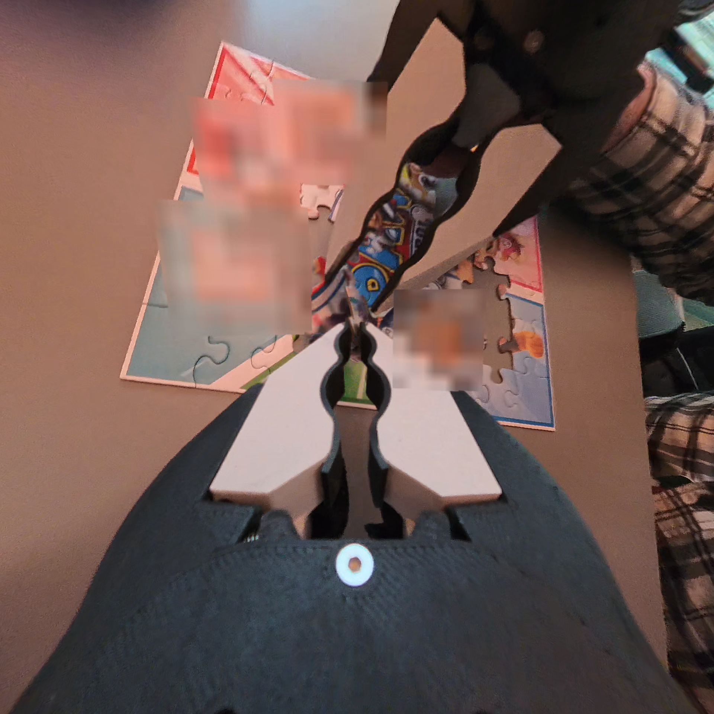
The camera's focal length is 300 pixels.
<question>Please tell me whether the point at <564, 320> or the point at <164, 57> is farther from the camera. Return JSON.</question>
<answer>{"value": "point at <564, 320>"}</answer>
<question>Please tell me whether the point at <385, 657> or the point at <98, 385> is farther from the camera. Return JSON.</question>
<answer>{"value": "point at <98, 385>"}</answer>
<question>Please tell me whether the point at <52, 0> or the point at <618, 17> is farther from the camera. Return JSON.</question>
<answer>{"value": "point at <52, 0>"}</answer>
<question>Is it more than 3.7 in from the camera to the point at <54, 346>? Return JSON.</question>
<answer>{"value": true}</answer>
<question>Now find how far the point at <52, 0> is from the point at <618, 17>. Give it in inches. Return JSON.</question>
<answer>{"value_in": 11.4}</answer>
